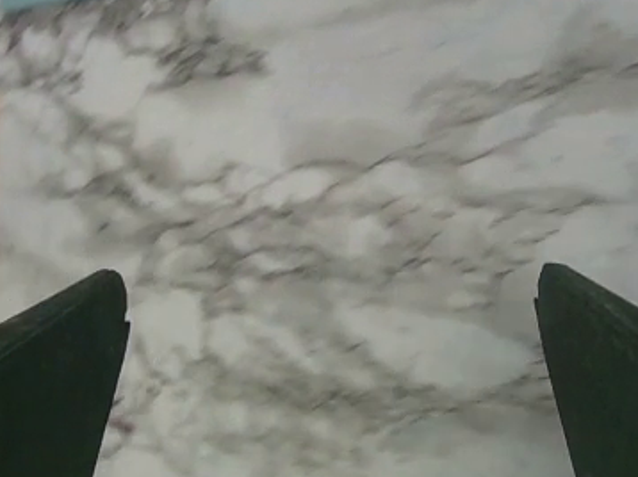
How far away from the viewer does the spot at pixel [29, 234] sit? (Unit: centimeters) No need to be exact. Tell me briefly.
=> 38 centimetres, roughly.
Camera-to-spot at pixel [594, 326] range? (Unit: centimeters) No need to be exact. Tell me briefly.
=> Its depth is about 11 centimetres.
Which one is closer to the lens, the spot at pixel [237, 152] or the spot at pixel [483, 323], in this image? Tell me briefly.
=> The spot at pixel [483, 323], I think.
Depth to the spot at pixel [36, 15], please. (Unit: centimeters) No need to be exact. Tell me briefly.
=> Approximately 40 centimetres.
which one closer to camera, the spot at pixel [444, 185] or the spot at pixel [70, 70]? Tell me briefly.
=> The nearer one is the spot at pixel [444, 185].
